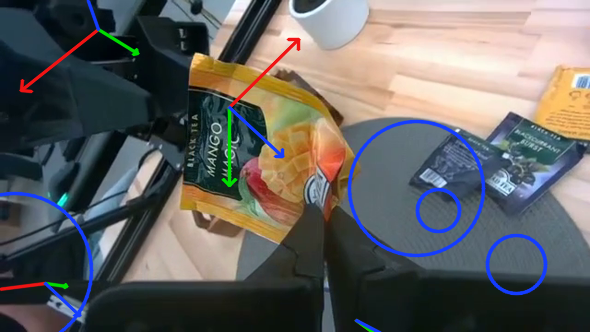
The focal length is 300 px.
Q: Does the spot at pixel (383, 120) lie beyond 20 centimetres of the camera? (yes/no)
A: Yes
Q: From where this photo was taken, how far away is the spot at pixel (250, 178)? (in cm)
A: 11.3
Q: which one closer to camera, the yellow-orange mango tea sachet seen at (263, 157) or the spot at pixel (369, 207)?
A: yellow-orange mango tea sachet seen at (263, 157)
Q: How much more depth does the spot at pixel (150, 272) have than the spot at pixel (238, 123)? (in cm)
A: 44.9
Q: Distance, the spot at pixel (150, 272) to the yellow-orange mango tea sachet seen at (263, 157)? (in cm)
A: 55.5
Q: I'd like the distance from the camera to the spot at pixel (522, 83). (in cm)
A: 28.5
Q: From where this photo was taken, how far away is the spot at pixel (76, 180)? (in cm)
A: 80.3
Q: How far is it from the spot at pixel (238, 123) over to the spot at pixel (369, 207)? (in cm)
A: 25.8
